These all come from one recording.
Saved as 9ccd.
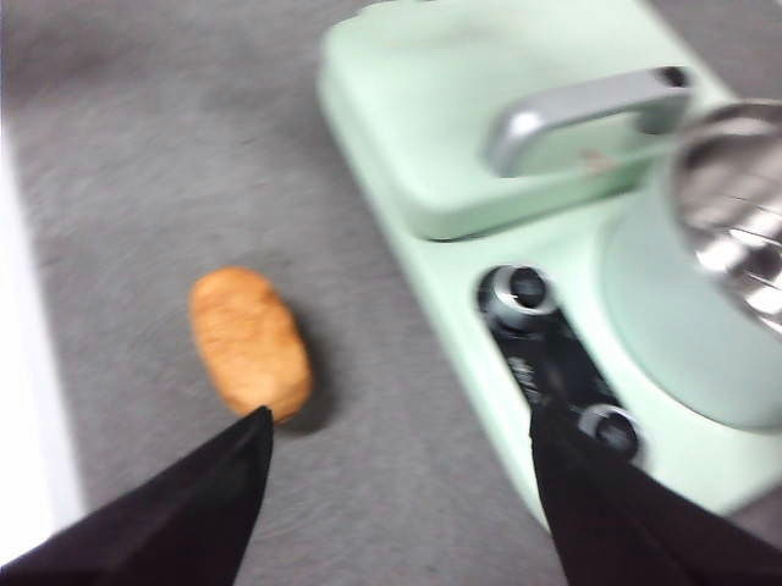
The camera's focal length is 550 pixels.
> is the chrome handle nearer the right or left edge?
right
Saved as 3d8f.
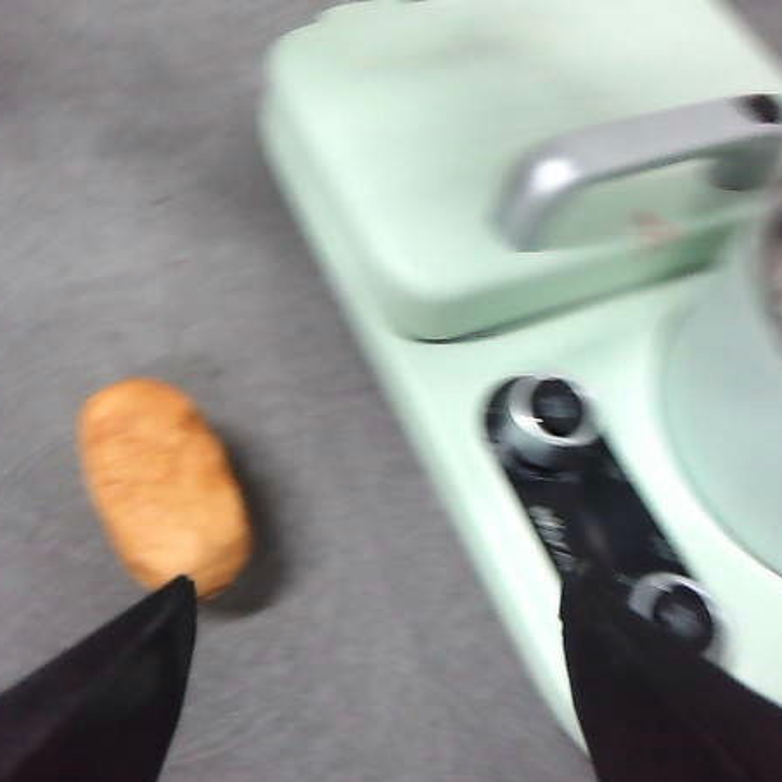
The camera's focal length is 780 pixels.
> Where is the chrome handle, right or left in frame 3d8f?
right
